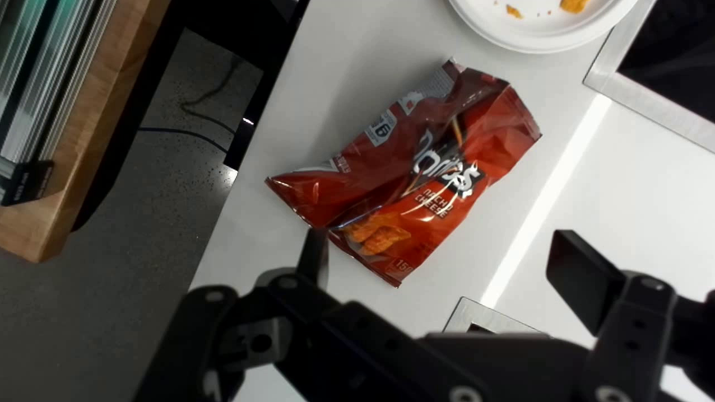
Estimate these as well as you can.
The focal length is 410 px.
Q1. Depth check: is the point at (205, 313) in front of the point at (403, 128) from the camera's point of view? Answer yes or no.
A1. Yes

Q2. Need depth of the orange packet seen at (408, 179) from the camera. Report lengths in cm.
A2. 23.6 centimeters

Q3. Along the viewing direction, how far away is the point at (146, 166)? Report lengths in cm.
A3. 118.5 centimeters

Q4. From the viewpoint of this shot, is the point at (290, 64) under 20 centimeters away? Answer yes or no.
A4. No

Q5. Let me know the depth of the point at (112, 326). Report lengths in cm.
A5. 129.0 centimeters

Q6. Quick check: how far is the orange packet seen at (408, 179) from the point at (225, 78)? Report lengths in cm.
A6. 103.8 centimeters

